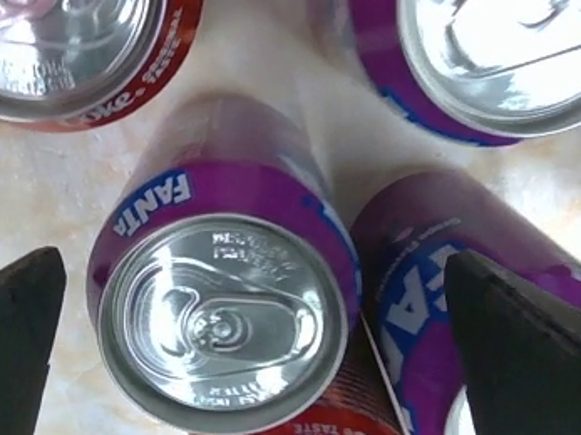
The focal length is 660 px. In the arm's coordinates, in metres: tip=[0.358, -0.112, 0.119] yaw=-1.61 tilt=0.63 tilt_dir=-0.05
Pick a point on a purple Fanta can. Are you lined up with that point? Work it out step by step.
Purple Fanta can: pixel (226, 327)
Going straight down, the gripper lands at: (255, 269)
Offset right in the picture: about -0.007 m
Offset up in the picture: about -0.007 m
Picture right, in the arm's axes = (cos(yaw), sin(yaw)) = (cos(-1.61), sin(-1.61)) = (-0.039, -0.999)
Picture up, in the arm's axes = (-sin(yaw), cos(yaw)) = (0.999, -0.039)
Move = offset right * picture right + offset up * picture up = -0.007 * (-0.039, -0.999) + (-0.007) * (0.999, -0.039) = (-0.007, 0.007) m
New position = tip + move = (0.358, -0.112) + (-0.007, 0.007) = (0.351, -0.105) m
Length of the move = sqrt((-0.007)^2 + 0.007^2) = 0.010 m
Lined up (within 0.02 m)? 0.010 < 0.02, so yes
